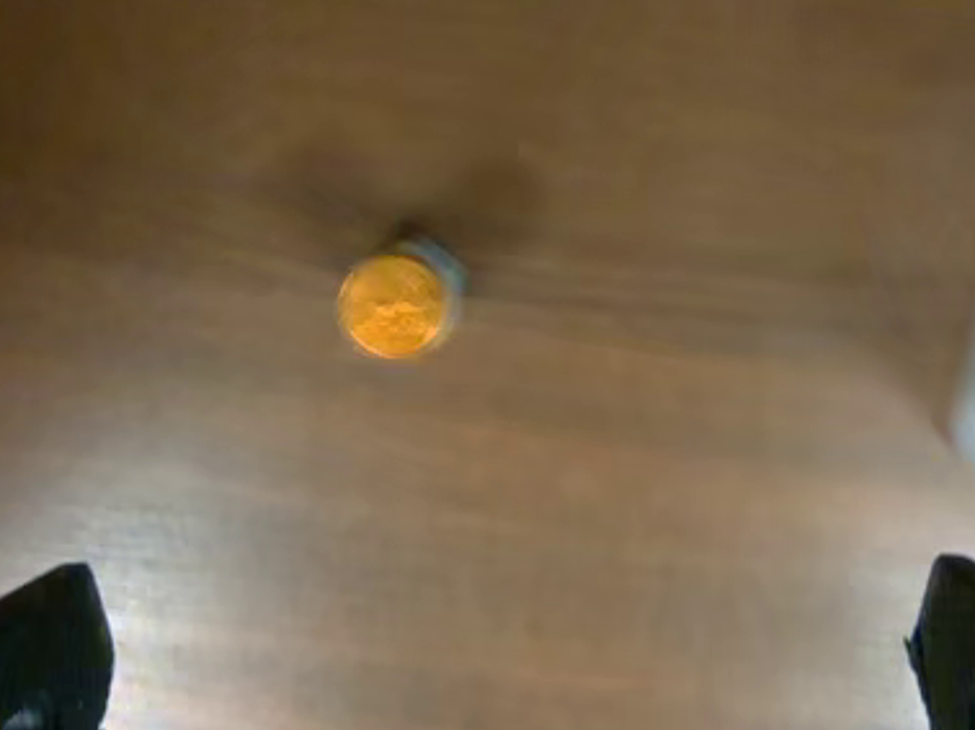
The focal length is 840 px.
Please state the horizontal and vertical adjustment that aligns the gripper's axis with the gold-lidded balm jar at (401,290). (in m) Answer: It's 0.045 m to the left and 0.059 m down.
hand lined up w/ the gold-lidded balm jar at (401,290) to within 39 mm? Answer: No.
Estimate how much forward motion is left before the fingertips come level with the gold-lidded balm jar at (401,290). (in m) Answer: About 0.213 m, forward only.
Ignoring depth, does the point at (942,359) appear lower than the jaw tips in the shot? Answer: No.
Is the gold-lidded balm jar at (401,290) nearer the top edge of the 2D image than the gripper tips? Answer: Yes.
